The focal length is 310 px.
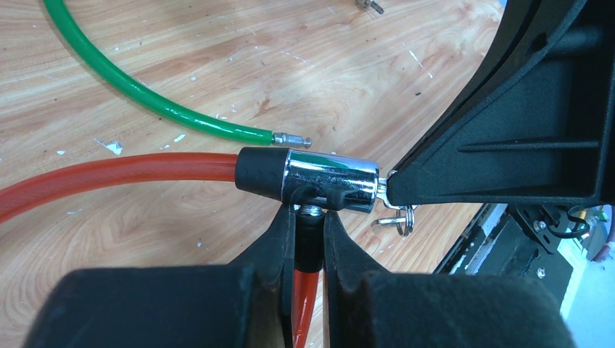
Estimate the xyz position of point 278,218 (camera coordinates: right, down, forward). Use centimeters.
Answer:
(-1.4, 1.6, 12.3)

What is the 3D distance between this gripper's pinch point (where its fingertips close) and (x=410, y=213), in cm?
4.8

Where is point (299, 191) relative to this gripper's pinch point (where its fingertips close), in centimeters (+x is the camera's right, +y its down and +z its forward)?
(-0.5, -1.3, -2.1)

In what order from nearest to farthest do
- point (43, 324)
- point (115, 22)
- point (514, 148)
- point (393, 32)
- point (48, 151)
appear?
point (43, 324) → point (514, 148) → point (48, 151) → point (115, 22) → point (393, 32)

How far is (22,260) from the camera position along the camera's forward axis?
168 millimetres

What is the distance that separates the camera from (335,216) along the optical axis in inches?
5.07

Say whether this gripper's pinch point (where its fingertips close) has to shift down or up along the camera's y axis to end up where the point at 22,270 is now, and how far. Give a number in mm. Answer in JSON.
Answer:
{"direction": "down", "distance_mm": 31}

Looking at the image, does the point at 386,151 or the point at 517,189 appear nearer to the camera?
the point at 517,189

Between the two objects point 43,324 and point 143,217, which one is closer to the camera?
point 43,324

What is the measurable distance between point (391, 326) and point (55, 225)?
0.216m

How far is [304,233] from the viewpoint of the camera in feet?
0.408

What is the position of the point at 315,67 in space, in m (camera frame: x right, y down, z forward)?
(0.003, -0.107, 0.304)

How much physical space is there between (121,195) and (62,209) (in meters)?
0.031

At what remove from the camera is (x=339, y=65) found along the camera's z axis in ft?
1.043

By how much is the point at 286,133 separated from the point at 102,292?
237 mm

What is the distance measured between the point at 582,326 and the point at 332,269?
39.7 cm

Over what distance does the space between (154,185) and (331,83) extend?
185mm

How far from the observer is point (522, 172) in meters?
0.133

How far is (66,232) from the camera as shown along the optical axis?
180 mm

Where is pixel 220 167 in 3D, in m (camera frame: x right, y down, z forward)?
(-0.040, -0.004, 0.136)

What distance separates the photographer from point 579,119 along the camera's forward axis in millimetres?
121

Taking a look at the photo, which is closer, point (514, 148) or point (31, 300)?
point (514, 148)

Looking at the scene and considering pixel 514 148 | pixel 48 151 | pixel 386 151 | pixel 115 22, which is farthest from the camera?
pixel 386 151

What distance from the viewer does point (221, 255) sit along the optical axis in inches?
8.26

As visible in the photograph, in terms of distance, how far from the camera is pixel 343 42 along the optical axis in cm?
33.2

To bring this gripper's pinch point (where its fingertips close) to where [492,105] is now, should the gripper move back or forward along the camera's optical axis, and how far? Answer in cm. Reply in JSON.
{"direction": "back", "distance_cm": 2.4}
